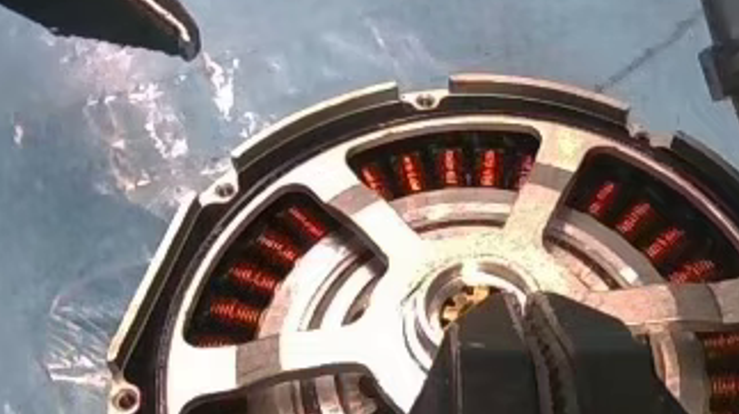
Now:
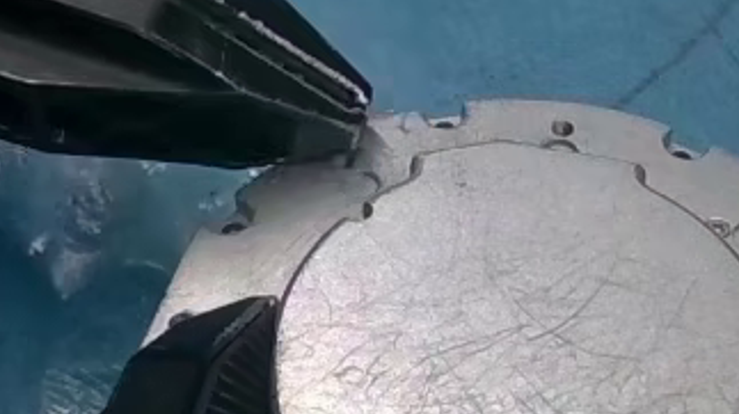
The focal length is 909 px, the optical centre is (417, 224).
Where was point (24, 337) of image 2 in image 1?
[35, 285]
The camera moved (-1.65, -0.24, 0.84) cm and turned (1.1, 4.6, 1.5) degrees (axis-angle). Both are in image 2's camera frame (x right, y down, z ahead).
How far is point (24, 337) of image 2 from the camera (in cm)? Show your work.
Match in image 1: (35, 285)
Lens distortion: small
Corrected for the turn = (35, 285) rotated by (-1.1, -4.6, -1.5) degrees = (-53, 317)
Disparity in x = -53 - 24 = -77 px
Pixels from centre = -53 - 417 = -470 px
Depth = (focal length · move right - pixels from centre · move ahead) / disparity = (909 · (-1.65) - (-470) · 0.84) / (-77) = (-1499.85 - (-394.8)) / (-77) = -1105.05 / (-77) = 14.4 cm
